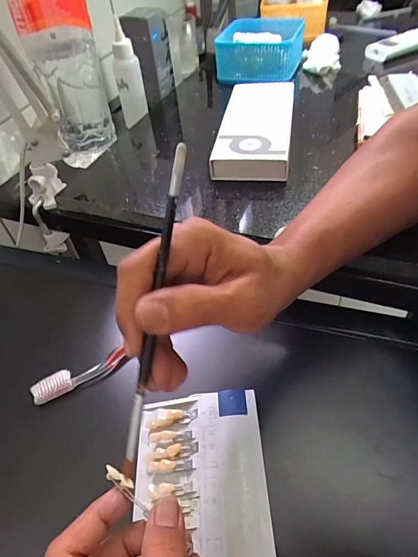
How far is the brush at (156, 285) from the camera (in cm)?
21.2
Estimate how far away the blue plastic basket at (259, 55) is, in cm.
67.6
